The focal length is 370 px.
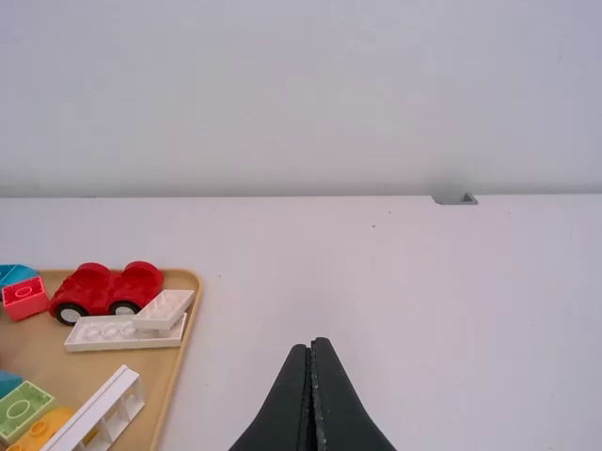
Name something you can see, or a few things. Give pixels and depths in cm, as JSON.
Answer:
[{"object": "white brick", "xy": [165, 308], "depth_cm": 33.3}, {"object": "white plate", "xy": [108, 333], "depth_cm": 31.5}]

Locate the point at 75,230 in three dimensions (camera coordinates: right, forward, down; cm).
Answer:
(-30.9, 48.1, 0.2)

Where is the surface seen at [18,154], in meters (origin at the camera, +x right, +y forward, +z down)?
(-0.434, 0.543, -0.111)

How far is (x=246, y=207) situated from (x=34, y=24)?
0.345m

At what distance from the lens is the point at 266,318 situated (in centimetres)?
35.9

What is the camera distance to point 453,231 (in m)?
0.492

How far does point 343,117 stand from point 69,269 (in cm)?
39.8

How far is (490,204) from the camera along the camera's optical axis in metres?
0.558

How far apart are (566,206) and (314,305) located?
44.3 centimetres

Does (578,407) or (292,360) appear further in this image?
(578,407)

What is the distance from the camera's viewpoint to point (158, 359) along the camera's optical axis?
0.312 meters

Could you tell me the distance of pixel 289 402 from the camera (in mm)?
63

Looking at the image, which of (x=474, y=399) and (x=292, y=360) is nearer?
(x=292, y=360)

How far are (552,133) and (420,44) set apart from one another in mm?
256

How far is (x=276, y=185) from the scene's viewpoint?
0.587 meters

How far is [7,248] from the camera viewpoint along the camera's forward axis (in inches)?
17.60

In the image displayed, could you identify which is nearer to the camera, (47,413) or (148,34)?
(47,413)

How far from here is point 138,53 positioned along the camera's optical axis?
0.476m
